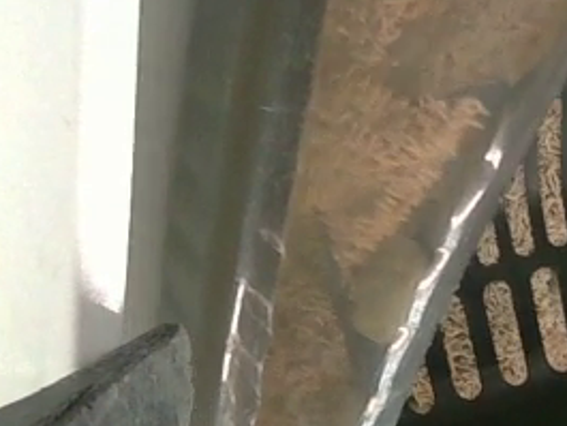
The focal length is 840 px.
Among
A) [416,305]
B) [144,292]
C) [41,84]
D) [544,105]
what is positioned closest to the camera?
[544,105]

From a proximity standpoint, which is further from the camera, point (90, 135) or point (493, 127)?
point (90, 135)

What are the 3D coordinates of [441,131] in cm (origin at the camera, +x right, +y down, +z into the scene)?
(2.9, -1.5, 14.9)

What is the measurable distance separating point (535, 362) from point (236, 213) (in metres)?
0.110

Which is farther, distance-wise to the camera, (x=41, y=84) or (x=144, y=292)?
(x=144, y=292)

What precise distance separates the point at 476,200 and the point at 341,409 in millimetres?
62

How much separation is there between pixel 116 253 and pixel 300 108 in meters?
0.072

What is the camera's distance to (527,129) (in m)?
0.144

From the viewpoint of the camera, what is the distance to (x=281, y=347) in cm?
18.8

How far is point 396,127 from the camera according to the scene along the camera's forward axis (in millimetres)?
154

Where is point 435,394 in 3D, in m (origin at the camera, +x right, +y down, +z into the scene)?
(0.044, 0.054, 0.240)

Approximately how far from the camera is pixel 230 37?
0.559 ft

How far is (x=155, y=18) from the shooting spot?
0.192m

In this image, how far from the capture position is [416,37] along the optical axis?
0.480ft

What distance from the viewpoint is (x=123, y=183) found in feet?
0.677

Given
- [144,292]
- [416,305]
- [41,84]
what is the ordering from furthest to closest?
1. [144,292]
2. [41,84]
3. [416,305]

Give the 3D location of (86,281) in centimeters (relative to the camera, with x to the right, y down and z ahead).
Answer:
(-4.6, 1.7, 21.3)

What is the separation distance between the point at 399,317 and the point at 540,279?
8.6 cm

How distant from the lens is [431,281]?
0.162 meters

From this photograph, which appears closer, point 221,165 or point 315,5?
point 315,5

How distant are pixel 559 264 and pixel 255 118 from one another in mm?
114

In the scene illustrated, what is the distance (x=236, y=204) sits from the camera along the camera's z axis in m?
0.179

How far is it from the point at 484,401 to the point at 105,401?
5.87 inches
